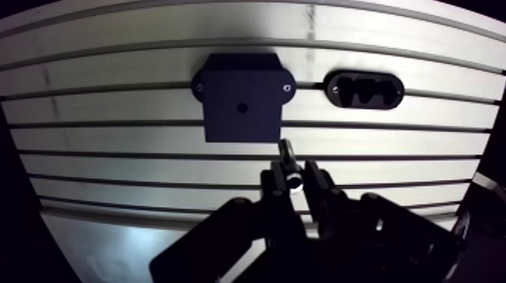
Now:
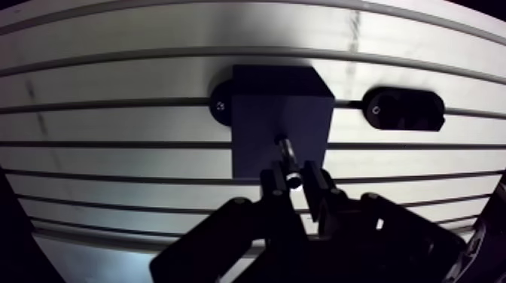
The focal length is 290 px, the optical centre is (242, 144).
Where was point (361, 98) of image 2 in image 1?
[322, 80]
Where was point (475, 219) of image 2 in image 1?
[457, 205]
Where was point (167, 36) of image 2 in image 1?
[159, 31]
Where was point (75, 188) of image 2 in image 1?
[81, 165]
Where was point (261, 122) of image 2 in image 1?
[226, 92]
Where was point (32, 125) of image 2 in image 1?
[47, 108]
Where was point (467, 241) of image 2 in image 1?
[451, 228]
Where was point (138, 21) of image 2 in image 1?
[136, 20]
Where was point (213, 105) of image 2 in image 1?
[194, 87]
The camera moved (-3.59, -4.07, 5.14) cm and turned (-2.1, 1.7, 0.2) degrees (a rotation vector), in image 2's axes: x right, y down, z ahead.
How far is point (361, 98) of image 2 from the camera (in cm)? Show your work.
In image 1: (322, 80)
Lens distortion: too large to triangulate
Estimated depth ≈ 27.2 cm
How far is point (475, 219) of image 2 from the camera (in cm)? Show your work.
In image 1: (457, 205)
Lens distortion: too large to triangulate
Estimated depth ≈ 38.9 cm
